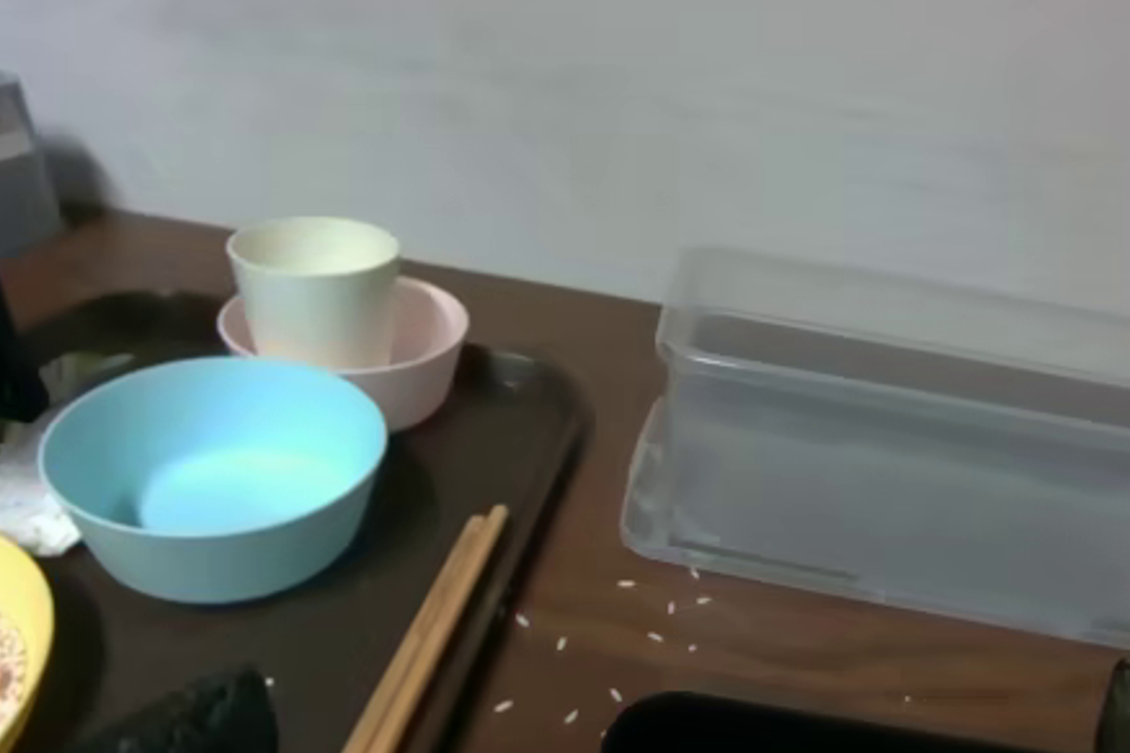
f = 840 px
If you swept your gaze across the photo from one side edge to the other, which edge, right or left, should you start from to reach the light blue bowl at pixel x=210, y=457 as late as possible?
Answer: Right
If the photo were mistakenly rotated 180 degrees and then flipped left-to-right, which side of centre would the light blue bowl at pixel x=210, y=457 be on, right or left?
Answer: Left
